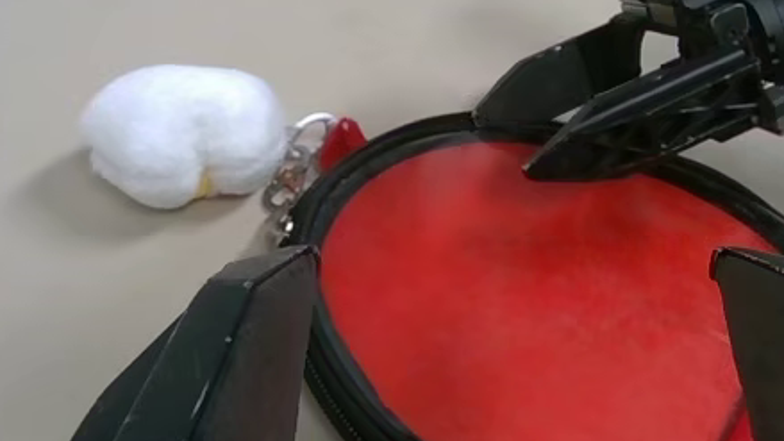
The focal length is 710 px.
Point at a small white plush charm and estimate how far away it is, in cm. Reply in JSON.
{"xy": [177, 134], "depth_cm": 21.7}
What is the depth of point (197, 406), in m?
0.062
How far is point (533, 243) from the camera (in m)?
0.245
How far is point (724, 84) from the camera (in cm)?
21.7
